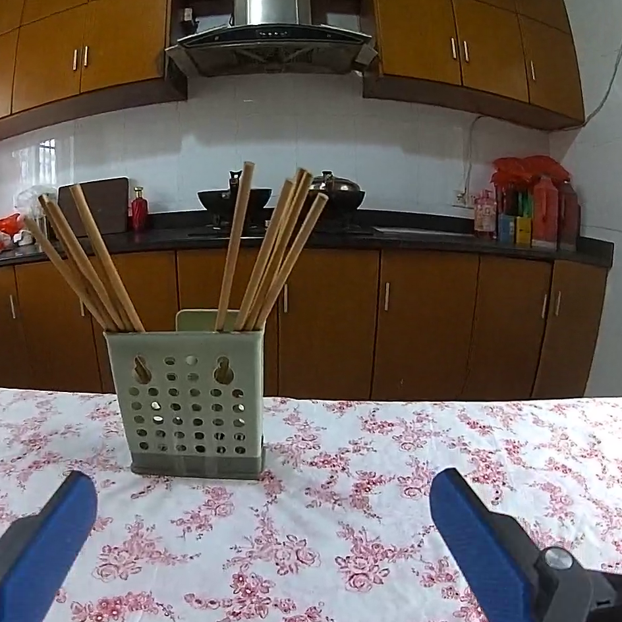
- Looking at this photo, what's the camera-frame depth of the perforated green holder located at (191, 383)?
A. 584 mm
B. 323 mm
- B.
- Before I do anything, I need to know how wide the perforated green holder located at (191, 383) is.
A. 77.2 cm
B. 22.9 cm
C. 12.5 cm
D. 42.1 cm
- C.
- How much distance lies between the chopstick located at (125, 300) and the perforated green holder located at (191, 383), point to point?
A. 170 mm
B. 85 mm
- B.
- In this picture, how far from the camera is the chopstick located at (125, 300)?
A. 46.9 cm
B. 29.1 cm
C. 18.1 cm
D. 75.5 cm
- B.
